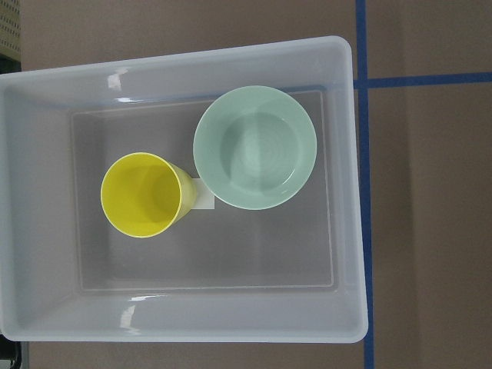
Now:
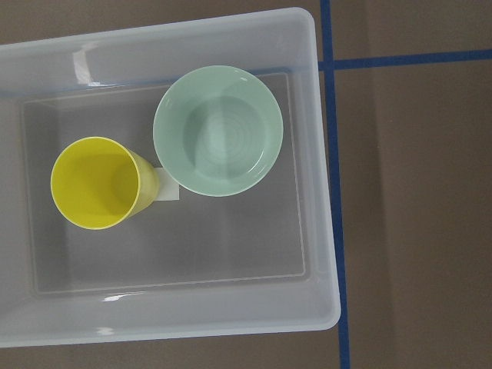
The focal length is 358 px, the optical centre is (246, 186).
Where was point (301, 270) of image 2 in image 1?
[329, 282]
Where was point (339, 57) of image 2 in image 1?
[373, 76]
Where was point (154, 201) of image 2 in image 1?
[191, 210]
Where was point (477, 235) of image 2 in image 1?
out of view
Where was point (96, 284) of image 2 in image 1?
[135, 285]
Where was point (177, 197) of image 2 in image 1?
[212, 207]
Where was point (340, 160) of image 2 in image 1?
[371, 176]
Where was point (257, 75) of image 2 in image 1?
[293, 93]
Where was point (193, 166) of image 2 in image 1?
[228, 178]
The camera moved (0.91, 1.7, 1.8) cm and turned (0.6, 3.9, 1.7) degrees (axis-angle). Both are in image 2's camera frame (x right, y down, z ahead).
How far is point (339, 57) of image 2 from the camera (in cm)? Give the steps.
In image 1: (373, 76)
Lens distortion: small
Corrected for the turn = (373, 76) rotated by (-0.6, -3.9, -1.7) degrees = (343, 79)
Parallax in y = 79 - 57 = 22 px
Pixels from centre = 79 - 186 = -107 px
Depth = (focal length * move down - pixels from centre * move ahead) / parallax = (358 * 1.7 - (-107) * 1.8) / 22 = (608.6 - (-192.6)) / 22 = 801.2 / 22 = 36.4 cm
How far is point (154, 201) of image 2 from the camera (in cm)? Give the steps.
In image 1: (191, 210)
Lens distortion: small
Corrected for the turn = (191, 210) rotated by (-0.6, -3.9, -1.7) degrees = (167, 216)
Parallax in y = 216 - 201 = 15 px
Pixels from centre = 216 - 186 = 30 px
Depth = (focal length * move down - pixels from centre * move ahead) / parallax = (358 * 1.7 - 30 * 1.8) / 15 = (608.6 - 54) / 15 = 554.6 / 15 = 37.0 cm
